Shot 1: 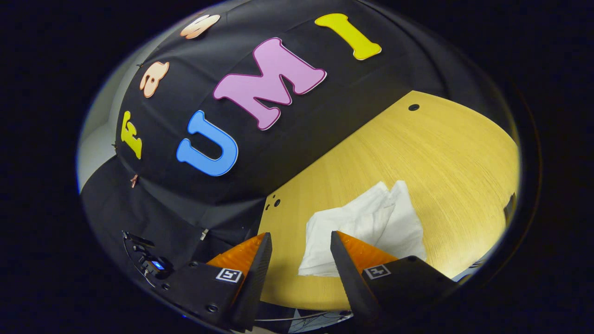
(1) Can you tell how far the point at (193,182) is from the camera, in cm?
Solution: 69.2
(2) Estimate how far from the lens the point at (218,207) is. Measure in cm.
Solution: 81.3
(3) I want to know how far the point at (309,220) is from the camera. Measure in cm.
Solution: 48.1
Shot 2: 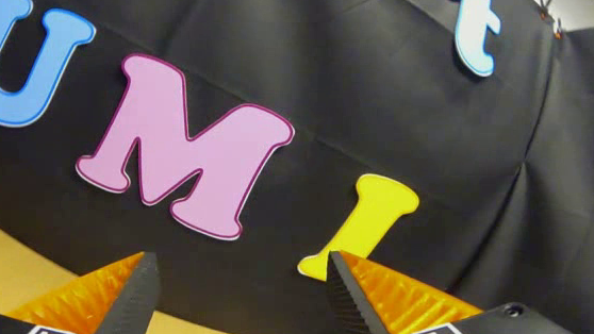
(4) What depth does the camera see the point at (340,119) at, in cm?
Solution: 68.4
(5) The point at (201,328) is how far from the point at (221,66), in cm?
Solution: 75.0
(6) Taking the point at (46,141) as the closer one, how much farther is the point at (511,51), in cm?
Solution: 20.4
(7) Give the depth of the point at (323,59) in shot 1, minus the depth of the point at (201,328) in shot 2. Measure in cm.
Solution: -38.8
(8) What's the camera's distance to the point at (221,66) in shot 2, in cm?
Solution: 61.6
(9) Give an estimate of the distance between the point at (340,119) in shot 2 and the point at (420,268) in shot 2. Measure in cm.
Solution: 48.4
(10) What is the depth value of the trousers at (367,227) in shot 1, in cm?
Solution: 30.6
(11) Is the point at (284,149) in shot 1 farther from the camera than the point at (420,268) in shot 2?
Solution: No
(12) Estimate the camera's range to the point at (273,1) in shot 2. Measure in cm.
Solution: 61.4
